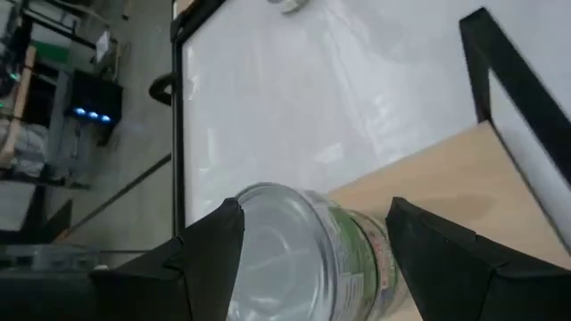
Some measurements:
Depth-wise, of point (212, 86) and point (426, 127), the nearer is point (426, 127).
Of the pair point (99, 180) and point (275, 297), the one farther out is point (99, 180).
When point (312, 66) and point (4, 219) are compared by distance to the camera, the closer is point (312, 66).
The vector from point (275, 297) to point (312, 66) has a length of 14.3 inches.
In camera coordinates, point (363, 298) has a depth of 6.1 inches.
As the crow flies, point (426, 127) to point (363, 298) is 8.5 inches.
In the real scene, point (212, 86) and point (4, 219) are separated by 164.0 inches, point to point.
